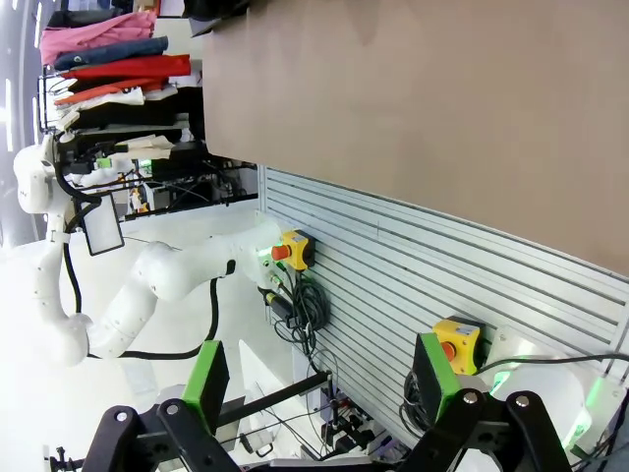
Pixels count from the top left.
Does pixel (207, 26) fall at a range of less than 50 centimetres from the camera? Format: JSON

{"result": false}

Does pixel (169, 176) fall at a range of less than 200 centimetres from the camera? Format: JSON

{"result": false}

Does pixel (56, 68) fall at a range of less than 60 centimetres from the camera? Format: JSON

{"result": false}

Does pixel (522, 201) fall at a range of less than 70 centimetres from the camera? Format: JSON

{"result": true}

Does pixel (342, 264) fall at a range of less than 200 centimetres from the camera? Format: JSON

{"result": true}

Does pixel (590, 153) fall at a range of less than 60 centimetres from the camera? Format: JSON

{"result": true}

